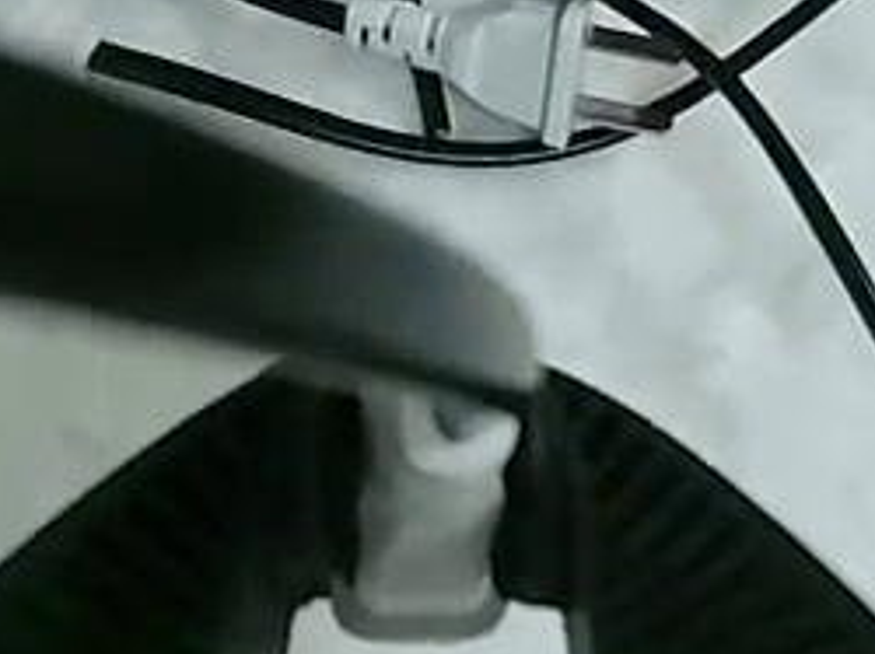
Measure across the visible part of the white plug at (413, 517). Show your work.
Actual size ≈ 1.1 cm
Opposite edges: (359, 510), (498, 529)
Apparent size = √((498 - 359)² + (529 - 510)²) = 140 px
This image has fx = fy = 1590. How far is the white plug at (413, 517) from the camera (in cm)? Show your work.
Distance from the camera = focal length · actual size / apparent size = 1590 · 1.1 / 140 = 12.5 cm
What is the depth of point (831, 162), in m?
0.261
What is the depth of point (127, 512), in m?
0.111
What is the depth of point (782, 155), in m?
0.253
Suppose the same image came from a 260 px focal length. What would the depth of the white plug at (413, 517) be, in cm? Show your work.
Distance from the camera = focal length · actual size / apparent size = 260 · 1.1 / 140 = 2.0 cm
